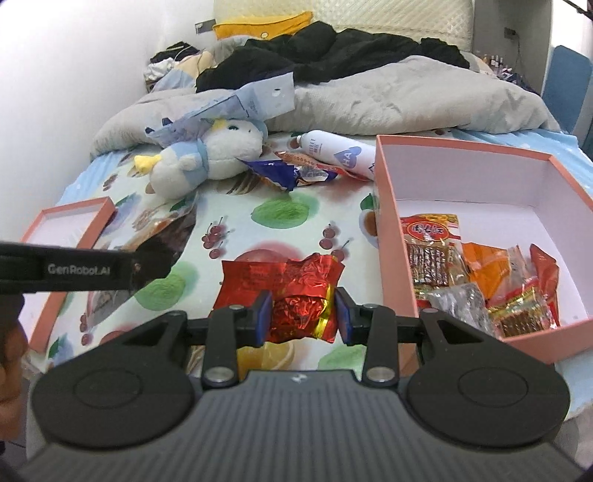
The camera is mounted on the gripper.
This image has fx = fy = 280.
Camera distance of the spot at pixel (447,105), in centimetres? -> 53.3 centimetres.
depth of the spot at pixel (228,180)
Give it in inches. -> I'd say 20.4 inches.
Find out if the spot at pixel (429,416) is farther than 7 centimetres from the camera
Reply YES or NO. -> NO
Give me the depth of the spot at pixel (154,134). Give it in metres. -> About 0.460 metres from the camera.
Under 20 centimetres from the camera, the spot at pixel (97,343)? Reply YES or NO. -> NO
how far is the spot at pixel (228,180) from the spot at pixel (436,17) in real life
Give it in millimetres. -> About 1870 millimetres apart.
